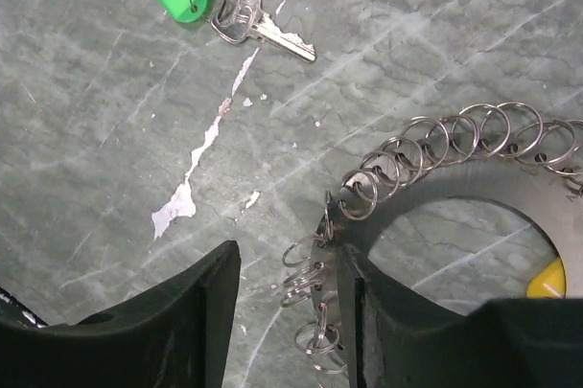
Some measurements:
Question: Does a band rising from the image's bottom edge touch the yellow key near column 548, row 284 before it touches the green key near column 185, row 3?
Answer: Yes

Question: To put the green key near column 185, row 3 at the image centre by turning the camera, should the camera turn left or right?
Answer: Left

Question: If the green key near column 185, row 3 were knocked straight sideways toward the closer of the photo's left and right edges, which edge would it head for, left or right?
Answer: Left

